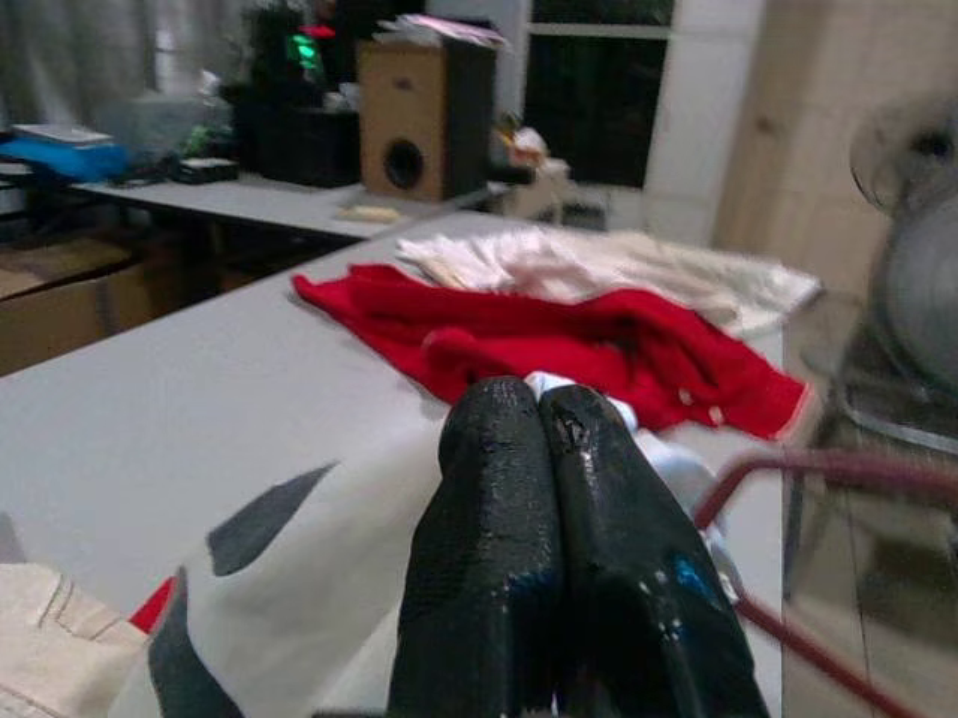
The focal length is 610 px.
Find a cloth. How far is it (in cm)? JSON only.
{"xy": [630, 344], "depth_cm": 64.7}
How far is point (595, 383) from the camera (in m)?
0.580
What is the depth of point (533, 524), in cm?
6.1
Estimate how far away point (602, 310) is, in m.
0.640
